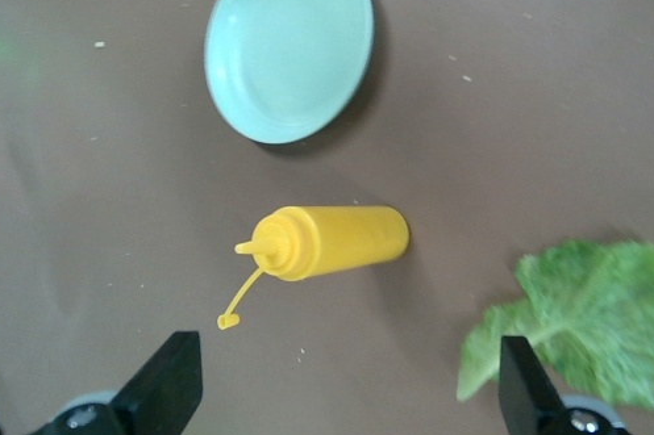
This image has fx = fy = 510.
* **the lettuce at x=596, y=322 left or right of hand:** Right
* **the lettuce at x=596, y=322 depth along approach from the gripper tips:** 17 centimeters
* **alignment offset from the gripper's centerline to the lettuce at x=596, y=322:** Right: 15 centimeters / down: 7 centimeters
